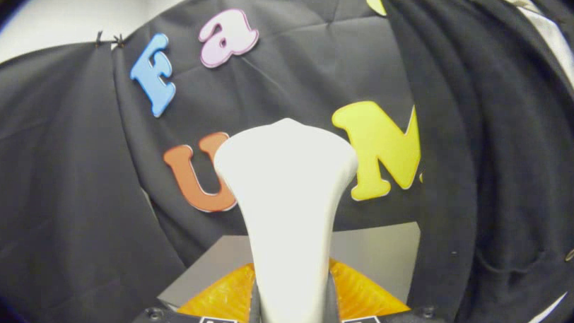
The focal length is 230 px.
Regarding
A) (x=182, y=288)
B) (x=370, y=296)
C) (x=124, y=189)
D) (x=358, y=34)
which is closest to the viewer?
(x=370, y=296)

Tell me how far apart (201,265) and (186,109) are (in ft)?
1.774

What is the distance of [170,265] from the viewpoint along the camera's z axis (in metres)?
0.748

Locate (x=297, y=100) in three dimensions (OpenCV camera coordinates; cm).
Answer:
(2.7, -19.1, 60.3)

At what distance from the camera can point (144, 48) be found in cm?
65.3

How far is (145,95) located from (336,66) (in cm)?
68.5

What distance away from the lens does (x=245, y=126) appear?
2.166 feet

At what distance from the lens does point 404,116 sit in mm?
539

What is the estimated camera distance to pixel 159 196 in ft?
2.480

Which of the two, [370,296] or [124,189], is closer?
[370,296]

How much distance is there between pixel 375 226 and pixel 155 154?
2.650ft

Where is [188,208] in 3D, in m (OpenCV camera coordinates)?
(-0.368, 0.198, 0.774)

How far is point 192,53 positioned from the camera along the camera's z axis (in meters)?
0.631

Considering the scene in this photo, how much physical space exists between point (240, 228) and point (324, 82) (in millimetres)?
605

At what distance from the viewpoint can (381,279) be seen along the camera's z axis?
0.938 feet

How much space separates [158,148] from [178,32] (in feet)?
1.629

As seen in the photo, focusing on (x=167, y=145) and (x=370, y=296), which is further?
(x=167, y=145)

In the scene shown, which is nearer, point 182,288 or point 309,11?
point 182,288

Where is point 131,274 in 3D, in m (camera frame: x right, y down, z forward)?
(-0.572, 0.457, 0.570)

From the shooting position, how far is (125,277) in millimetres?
544

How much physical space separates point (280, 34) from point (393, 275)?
0.715 m

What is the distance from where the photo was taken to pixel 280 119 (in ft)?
2.066

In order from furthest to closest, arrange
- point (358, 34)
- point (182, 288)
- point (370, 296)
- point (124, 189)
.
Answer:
point (124, 189) > point (358, 34) > point (182, 288) > point (370, 296)
